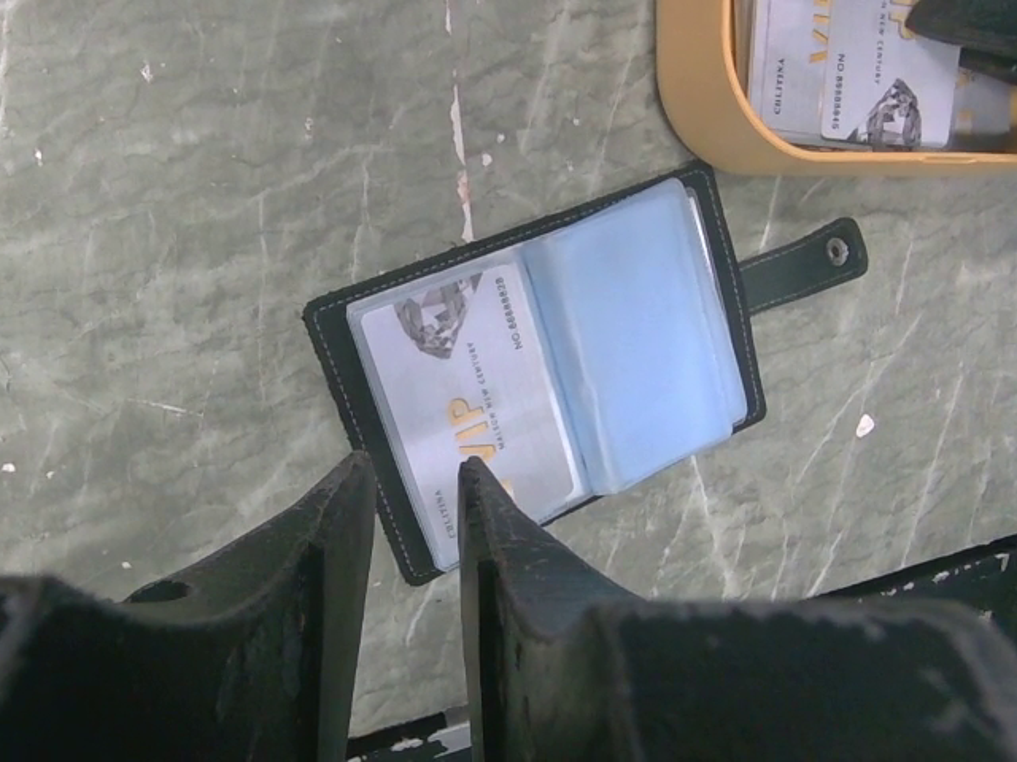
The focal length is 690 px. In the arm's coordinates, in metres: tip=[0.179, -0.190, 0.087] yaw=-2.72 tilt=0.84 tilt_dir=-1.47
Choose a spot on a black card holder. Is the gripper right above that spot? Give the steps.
Black card holder: pixel (817, 262)
Spot straight below the gripper: (347, 417)
Offset right in the image ≈ 0.191 m
Offset up in the image ≈ 0.055 m
Image right, in the arm's axes = (cos(yaw), sin(yaw)) = (cos(-2.72), sin(-2.72)) = (-0.912, -0.409)
Image up, in the arm's axes = (-sin(yaw), cos(yaw)) = (0.409, -0.912)
Move = offset right * image right + offset up * image up = 0.191 * (-0.912, -0.409) + 0.055 * (0.409, -0.912) = (-0.152, -0.128) m
Target = tip + move = (0.179, -0.190) + (-0.152, -0.128) = (0.027, -0.318) m
Distance to move = sqrt((-0.152)^2 + (-0.128)^2) = 0.199 m
Lined up (within 0.02 m)? 0.199 >= 0.02, so no
